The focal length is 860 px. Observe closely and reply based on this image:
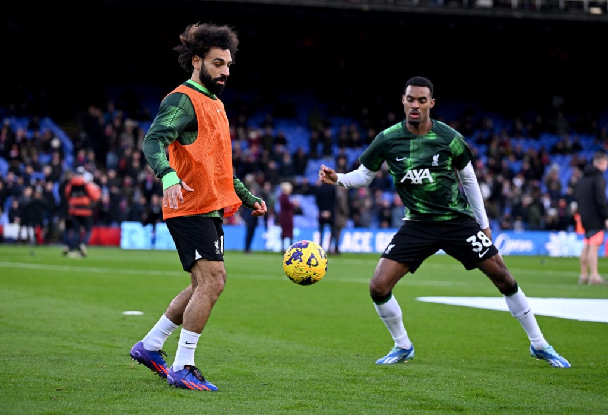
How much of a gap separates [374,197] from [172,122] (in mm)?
28159

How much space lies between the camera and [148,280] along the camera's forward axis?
51.8ft

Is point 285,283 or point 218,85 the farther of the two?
point 285,283

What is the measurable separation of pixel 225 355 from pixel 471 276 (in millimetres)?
12118

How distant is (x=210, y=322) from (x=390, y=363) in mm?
3194

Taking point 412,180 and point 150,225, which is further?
point 150,225

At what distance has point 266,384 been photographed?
244 inches

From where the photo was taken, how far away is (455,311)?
11477mm

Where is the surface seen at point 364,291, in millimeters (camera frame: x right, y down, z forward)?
(1036, 1425, 14664)

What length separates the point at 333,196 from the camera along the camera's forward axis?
86.4 ft

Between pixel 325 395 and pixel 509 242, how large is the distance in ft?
91.2

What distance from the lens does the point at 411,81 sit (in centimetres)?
754

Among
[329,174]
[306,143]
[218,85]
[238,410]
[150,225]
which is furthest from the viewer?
[306,143]

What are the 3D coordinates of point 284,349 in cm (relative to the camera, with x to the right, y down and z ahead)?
(-19, 133, 807)

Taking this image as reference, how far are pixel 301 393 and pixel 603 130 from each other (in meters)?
39.4

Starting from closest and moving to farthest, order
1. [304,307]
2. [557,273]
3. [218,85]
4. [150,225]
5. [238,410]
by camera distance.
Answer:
[238,410]
[218,85]
[304,307]
[557,273]
[150,225]

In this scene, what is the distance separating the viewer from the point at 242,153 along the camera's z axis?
34156 mm

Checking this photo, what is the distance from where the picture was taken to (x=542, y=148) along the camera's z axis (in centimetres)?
3912

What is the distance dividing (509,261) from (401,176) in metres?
19.9

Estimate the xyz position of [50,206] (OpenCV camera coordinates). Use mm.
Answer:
(-8690, -20, 29500)

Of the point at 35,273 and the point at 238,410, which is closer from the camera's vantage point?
the point at 238,410

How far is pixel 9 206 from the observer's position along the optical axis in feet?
97.7

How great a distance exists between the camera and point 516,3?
121 ft
